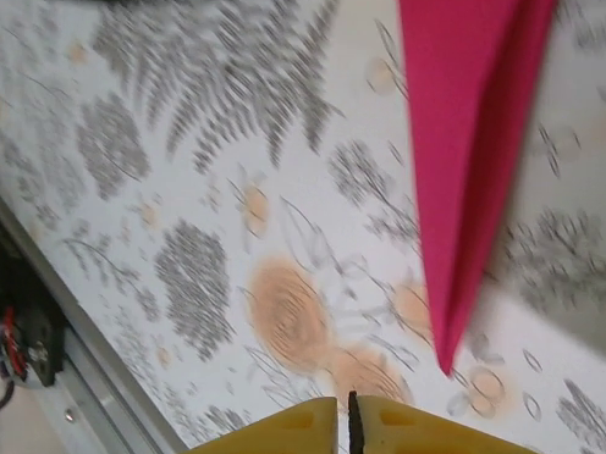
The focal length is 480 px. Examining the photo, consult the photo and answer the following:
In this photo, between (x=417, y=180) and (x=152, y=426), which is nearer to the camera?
(x=417, y=180)

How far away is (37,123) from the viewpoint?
313 mm

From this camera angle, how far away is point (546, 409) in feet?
0.364

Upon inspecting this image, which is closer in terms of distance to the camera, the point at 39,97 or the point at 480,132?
the point at 480,132

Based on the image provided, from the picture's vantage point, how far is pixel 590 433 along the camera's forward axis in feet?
0.343

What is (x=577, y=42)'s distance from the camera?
95 millimetres

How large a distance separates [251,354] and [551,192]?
0.435 ft

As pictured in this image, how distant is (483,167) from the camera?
0.361 ft

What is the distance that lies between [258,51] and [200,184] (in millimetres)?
61

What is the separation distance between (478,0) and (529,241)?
0.185 feet

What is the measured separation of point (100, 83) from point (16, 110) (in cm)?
13.1

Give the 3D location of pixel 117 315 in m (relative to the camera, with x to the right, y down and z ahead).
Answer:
(-0.104, 0.050, 0.277)

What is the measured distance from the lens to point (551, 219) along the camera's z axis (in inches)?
4.09

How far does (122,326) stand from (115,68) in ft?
0.451

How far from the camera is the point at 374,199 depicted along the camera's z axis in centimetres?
13.8

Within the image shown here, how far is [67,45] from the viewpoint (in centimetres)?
26.3

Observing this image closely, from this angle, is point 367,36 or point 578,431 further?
point 367,36

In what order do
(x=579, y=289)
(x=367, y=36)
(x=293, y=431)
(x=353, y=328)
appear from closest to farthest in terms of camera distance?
1. (x=293, y=431)
2. (x=579, y=289)
3. (x=367, y=36)
4. (x=353, y=328)

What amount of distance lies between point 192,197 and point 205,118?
0.113ft

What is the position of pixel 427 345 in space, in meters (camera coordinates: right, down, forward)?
(0.035, 0.034, 0.133)

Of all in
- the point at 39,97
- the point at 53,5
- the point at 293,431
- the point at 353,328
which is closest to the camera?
the point at 293,431

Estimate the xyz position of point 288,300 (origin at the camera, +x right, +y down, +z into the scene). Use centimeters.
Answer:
(-0.5, 2.7, 17.2)

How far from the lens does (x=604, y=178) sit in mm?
95
